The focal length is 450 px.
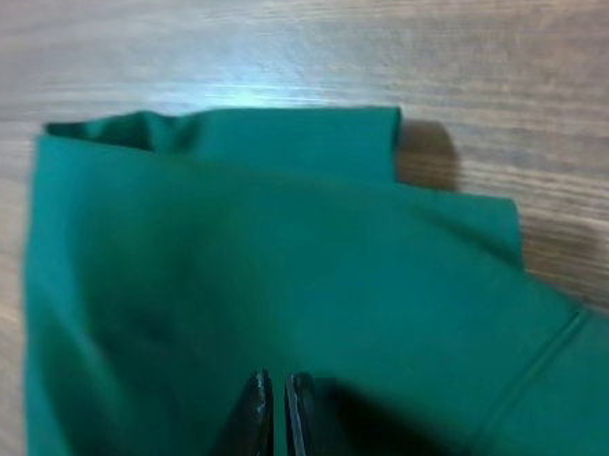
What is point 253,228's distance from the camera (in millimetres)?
159

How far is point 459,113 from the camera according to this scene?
165mm

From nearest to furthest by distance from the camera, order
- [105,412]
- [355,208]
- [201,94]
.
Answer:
[355,208] < [105,412] < [201,94]

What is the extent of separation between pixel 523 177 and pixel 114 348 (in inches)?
6.44

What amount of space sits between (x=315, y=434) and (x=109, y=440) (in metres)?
0.14

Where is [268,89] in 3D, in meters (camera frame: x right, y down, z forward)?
(-0.017, -0.064, 0.207)

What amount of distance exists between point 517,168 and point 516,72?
0.112 ft

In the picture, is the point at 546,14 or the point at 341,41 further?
the point at 341,41

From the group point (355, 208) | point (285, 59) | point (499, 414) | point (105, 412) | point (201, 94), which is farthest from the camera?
point (201, 94)

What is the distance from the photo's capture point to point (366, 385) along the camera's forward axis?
0.14m

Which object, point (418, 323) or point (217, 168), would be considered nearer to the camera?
point (418, 323)

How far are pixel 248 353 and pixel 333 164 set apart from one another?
8.0cm

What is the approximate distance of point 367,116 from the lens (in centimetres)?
17.3

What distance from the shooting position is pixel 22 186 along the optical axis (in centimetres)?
29.8

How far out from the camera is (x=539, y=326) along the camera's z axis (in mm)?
128

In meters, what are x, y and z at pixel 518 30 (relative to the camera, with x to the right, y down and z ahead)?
(0.075, -0.069, 0.158)

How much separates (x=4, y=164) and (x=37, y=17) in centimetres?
10.8

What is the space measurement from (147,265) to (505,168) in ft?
0.45

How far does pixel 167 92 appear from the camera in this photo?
23.9 cm

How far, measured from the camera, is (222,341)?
160 mm

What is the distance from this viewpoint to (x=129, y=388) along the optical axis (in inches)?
6.68

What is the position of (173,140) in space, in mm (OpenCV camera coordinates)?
(-66, -44, 222)
